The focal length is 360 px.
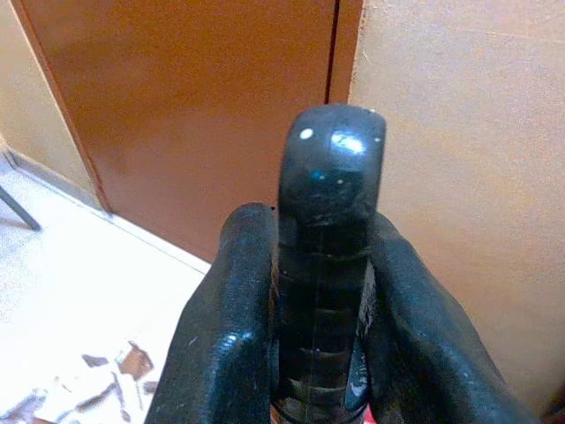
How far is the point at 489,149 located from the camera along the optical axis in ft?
1.46

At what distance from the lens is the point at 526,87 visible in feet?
1.26

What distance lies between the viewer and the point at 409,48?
0.43 metres

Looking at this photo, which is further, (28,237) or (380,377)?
(28,237)

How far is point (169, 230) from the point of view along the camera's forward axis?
1008 millimetres

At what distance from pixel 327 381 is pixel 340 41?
1.558 ft

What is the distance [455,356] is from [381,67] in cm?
46.9

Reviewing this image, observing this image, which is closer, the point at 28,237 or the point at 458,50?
the point at 458,50

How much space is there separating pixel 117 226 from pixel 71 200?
329 millimetres

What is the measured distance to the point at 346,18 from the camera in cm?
44.5

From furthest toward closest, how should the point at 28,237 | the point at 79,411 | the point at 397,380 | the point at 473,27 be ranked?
1. the point at 28,237
2. the point at 79,411
3. the point at 473,27
4. the point at 397,380

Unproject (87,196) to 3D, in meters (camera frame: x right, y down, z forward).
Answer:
(-0.625, -0.034, 1.144)

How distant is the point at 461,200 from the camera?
50.5 cm

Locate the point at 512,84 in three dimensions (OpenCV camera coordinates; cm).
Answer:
(25.2, -13.4, 39.1)

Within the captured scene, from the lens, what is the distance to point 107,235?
1.18 meters

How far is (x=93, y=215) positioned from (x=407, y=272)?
4.514 ft

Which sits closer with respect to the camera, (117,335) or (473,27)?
(473,27)

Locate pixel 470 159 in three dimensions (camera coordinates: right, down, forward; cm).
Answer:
(24.5, -6.2, 46.4)

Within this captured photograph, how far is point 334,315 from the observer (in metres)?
0.06

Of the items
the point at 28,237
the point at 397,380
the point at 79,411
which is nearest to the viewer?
the point at 397,380

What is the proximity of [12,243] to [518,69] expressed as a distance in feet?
4.61

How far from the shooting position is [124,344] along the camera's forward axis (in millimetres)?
899

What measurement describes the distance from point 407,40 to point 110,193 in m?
0.95
